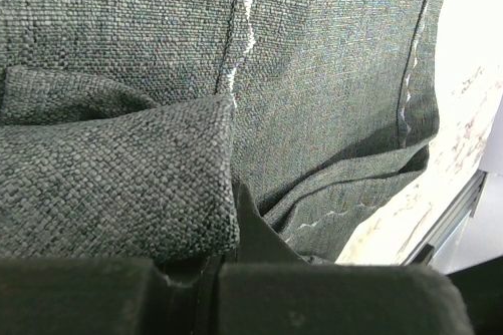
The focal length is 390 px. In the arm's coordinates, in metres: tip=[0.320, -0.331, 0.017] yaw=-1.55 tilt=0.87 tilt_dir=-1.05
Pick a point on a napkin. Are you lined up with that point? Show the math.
Napkin: at (326, 47)
Where the gripper would land if it went straight down: (221, 185)
Offset right in the picture ≈ 0.064 m
Offset up in the picture ≈ 0.042 m
Picture right, in the arm's axes = (cos(yaw), sin(yaw)) = (cos(-1.55), sin(-1.55)) = (0.021, -1.000)
Picture up, in the arm's axes = (-sin(yaw), cos(yaw)) = (1.000, 0.021)
Move = offset right × picture right + offset up × picture up = 0.064 × (0.021, -1.000) + 0.042 × (1.000, 0.021) = (0.043, -0.063) m
New position = tip + move = (0.320, -0.331) + (0.043, -0.063) = (0.363, -0.394) m
Distance to move = √(0.043² + (-0.063)²) = 0.076 m
Lined up (within 0.02 m)? 0.076 ≥ 0.02, so no
